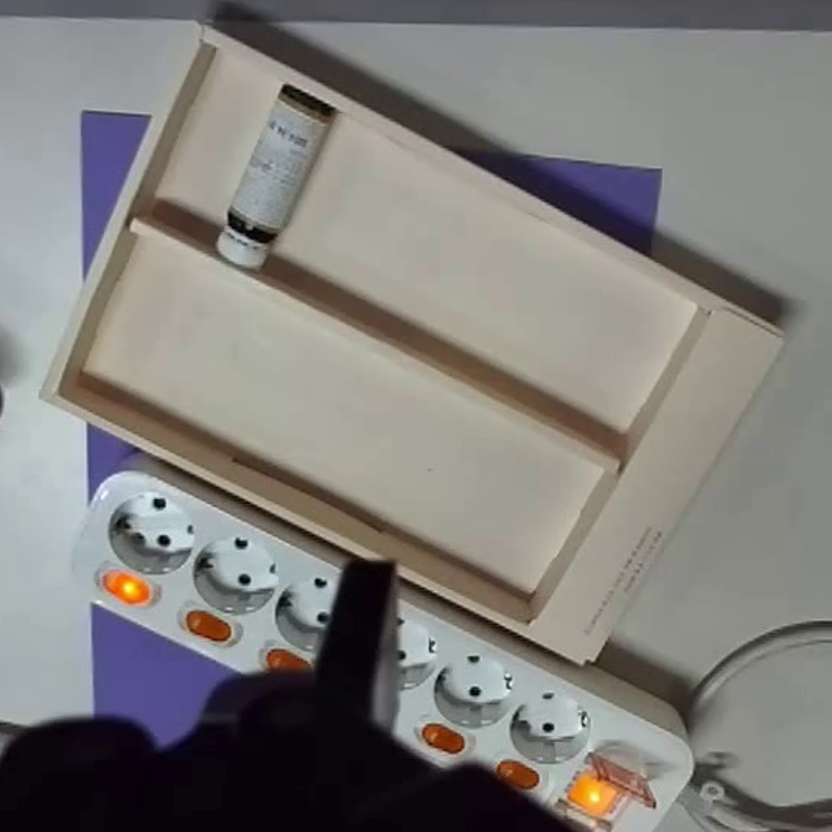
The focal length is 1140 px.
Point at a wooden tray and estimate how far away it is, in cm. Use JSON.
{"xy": [686, 457], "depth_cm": 52.9}
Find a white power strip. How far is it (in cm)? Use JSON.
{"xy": [653, 717], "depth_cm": 55.7}
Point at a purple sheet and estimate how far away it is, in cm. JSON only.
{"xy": [154, 685], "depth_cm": 58.9}
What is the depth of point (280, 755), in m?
0.109
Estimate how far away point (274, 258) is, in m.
0.510
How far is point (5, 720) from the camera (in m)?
0.596
